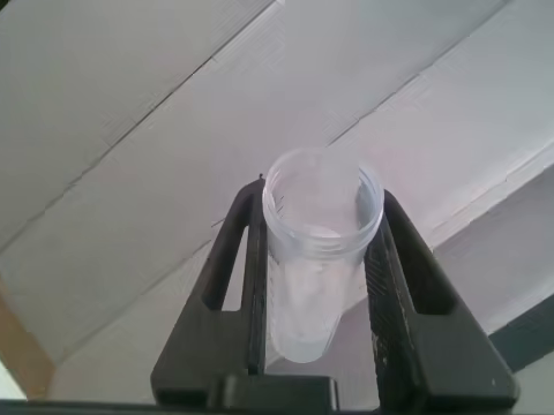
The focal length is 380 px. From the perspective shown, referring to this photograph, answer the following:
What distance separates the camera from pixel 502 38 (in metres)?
0.89

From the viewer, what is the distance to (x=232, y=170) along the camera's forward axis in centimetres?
107.3

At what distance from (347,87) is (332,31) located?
15.1 cm

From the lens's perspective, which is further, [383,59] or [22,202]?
[22,202]

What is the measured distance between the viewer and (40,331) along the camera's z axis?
3.929 ft

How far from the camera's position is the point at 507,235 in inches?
34.54

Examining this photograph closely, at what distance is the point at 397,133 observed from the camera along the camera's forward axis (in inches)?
35.77

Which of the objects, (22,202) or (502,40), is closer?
(502,40)

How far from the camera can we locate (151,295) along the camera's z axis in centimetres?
110.1

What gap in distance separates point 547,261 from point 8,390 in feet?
3.13

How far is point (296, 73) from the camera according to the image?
40.29 inches

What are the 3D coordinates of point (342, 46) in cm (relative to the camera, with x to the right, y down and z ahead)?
(17.6, -43.3, 100.6)

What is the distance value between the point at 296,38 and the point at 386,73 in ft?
0.85

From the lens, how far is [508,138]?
0.70 meters

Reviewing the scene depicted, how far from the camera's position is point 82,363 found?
3.645 feet

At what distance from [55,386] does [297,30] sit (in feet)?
4.10

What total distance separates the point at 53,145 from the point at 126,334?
0.58 m

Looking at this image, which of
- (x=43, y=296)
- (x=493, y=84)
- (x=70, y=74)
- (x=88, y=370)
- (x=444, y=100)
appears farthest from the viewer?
(x=43, y=296)

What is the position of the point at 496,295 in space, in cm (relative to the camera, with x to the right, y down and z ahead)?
(49.1, 19.7, 82.1)

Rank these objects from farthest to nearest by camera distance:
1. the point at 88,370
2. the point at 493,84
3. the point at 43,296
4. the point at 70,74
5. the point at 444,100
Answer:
the point at 43,296 > the point at 88,370 > the point at 70,74 > the point at 444,100 > the point at 493,84

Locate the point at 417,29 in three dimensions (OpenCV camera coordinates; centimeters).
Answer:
(37.1, -47.2, 98.5)

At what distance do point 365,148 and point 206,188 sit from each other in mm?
460

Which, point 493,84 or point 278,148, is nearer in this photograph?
point 493,84
